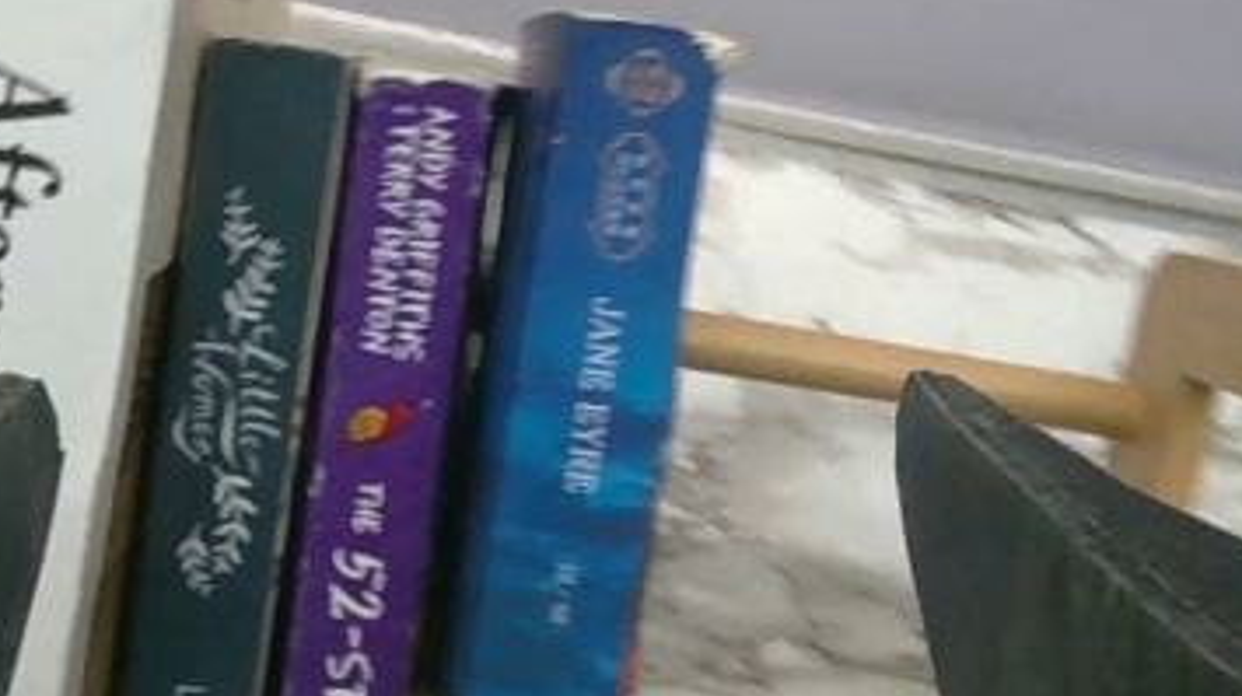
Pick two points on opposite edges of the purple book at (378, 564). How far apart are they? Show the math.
Actual span: about 2.0 cm
Opposite edges: (300, 553), (428, 571)
Span in pixels = sqrt((428 - 300)^2 + (571 - 553)^2) = 129 px
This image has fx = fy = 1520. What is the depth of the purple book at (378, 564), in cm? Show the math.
Distance from the camera = focal length * actual span / span in pixels = 1520 * 2.0 / 129 = 23.6 cm
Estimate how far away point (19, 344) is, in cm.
20.7
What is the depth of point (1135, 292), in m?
0.592
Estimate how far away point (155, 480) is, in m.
0.238
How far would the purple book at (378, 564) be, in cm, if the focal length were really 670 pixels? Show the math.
Distance from the camera = focal length * actual span / span in pixels = 670 * 2.0 / 129 = 10.4 cm
